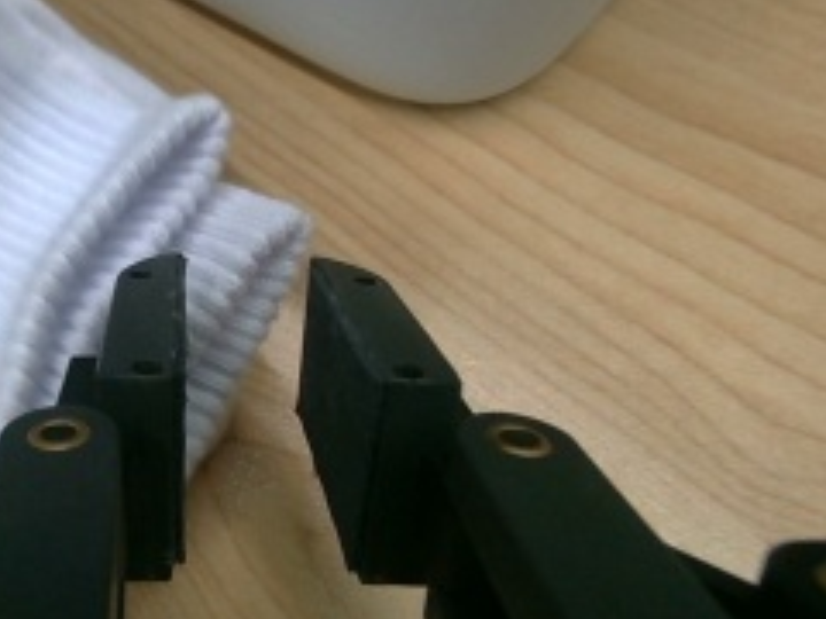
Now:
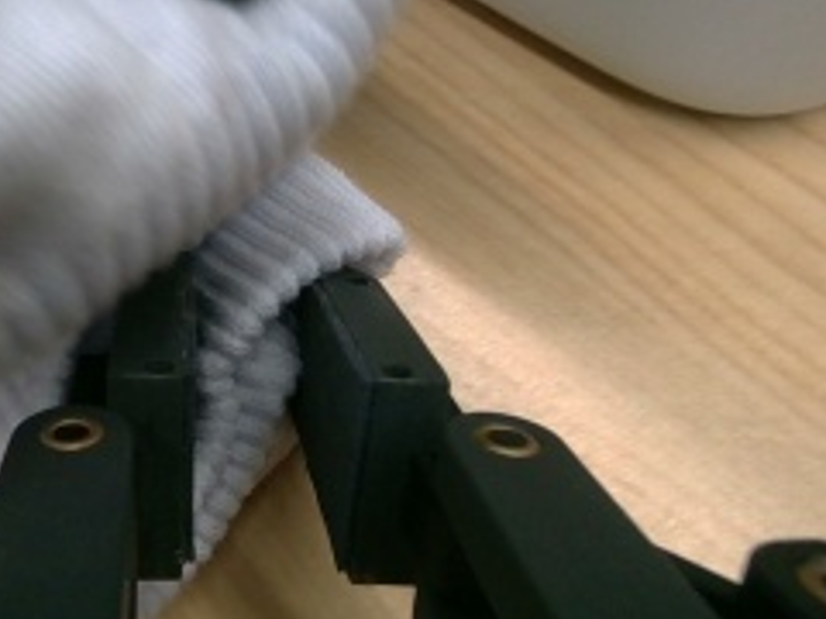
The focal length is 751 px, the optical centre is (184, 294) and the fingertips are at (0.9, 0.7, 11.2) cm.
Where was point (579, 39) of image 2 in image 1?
[316, 50]
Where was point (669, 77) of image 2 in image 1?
[392, 77]
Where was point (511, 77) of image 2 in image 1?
[270, 85]
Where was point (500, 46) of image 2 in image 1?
[260, 58]
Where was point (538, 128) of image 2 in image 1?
[293, 127]
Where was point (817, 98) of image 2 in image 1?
[509, 82]
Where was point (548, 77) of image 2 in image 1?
[302, 83]
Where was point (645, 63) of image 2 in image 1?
[372, 67]
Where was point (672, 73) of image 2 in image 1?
[395, 74]
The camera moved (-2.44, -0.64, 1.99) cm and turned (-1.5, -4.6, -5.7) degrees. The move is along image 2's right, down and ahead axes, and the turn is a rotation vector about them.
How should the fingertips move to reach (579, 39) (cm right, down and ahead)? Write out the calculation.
Same point in image 1: (316, 50)
Lens distortion: small
Corrected for the turn = (316, 50) rotated by (1.5, 4.6, 5.7) degrees = (406, 41)
Shift in x = 406 - 579 = -173 px
Pixels from centre = 406 - 184 = 222 px
Depth = (focal length × move right - pixels from centre × move ahead) / shift = (751 × (-2.44) - 222 × 1.99) / (-173) = (-1832.44 - 441.78) / (-173) = -2274.22 / (-173) = 13.1 cm
Right of the camera = (x - centre x) × depth / focal length = (579 - 184) × 13.1 / 751 = 6.9 cm
Down from the camera = (y - centre y) × depth / focal length = (39 - 294) × 13.1 / 751 = -4.4 cm
Offset = (right, down, depth) - fingertips = (6.9, -4.4, 13.1) - (0.9, 0.7, 11.2) = (6.0, -5.1, 1.9) cm
Between the fingers? no
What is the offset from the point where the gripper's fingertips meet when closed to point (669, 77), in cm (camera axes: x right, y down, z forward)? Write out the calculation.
Same point in image 1: (392, 77)
Lens distortion: small
Corrected for the turn = (392, 77) rotated by (1.5, 4.6, 5.7) degrees = (483, 75)
Shift in x = 483 - 669 = -186 px
Pixels from centre = 483 - 184 = 299 px
Depth = (focal length × move right - pixels from centre × move ahead) / shift = (751 × (-2.44) - 299 × 1.99) / (-186) = (-1832.44 - 595.01) / (-186) = -2427.45 / (-186) = 13.1 cm
Right of the camera = (x - centre x) × depth / focal length = (669 - 184) × 13.1 / 751 = 8.5 cm
Down from the camera = (y - centre y) × depth / focal length = (77 - 294) × 13.1 / 751 = -3.8 cm
Offset = (right, down, depth) - fingertips = (8.5, -3.8, 13.1) - (0.9, 0.7, 11.2) = (7.6, -4.5, 1.9) cm
Between the fingers? no
